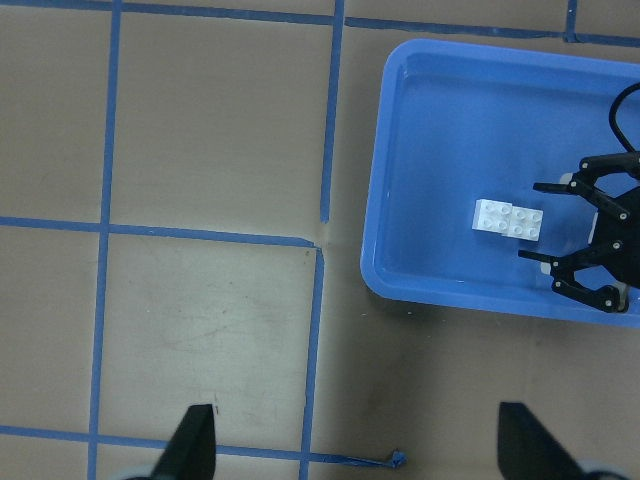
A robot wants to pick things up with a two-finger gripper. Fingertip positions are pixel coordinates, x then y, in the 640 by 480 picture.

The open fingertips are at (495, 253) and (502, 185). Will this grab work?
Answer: Yes

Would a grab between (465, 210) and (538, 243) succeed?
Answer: No

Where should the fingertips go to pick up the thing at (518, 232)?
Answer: [[498, 244], [510, 195]]

